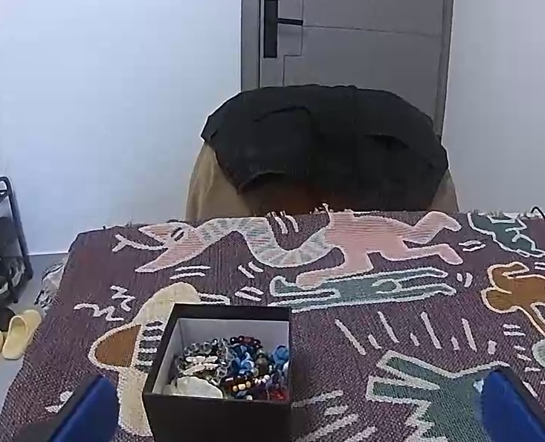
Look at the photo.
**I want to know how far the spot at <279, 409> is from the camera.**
0.290 m

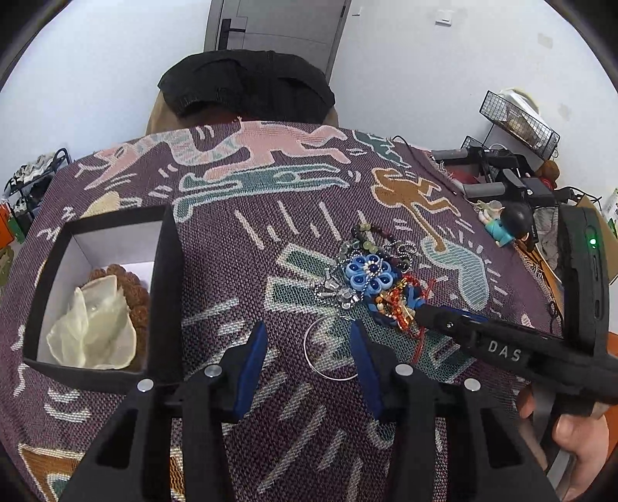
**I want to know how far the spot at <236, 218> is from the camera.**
0.229 m

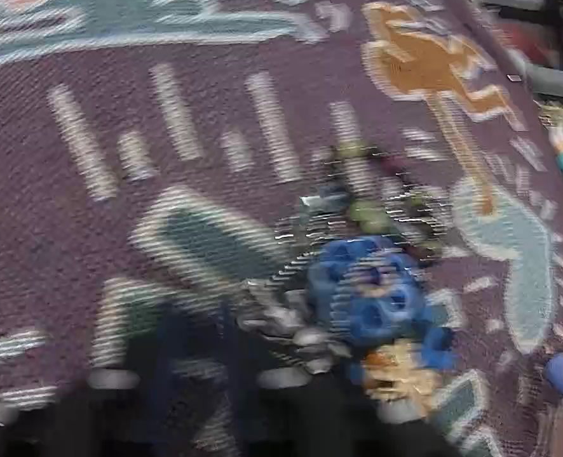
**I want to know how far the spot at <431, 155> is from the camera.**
0.218 m

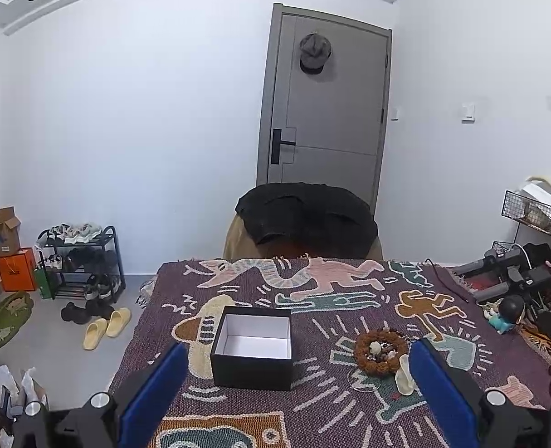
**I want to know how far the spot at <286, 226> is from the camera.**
0.854 m

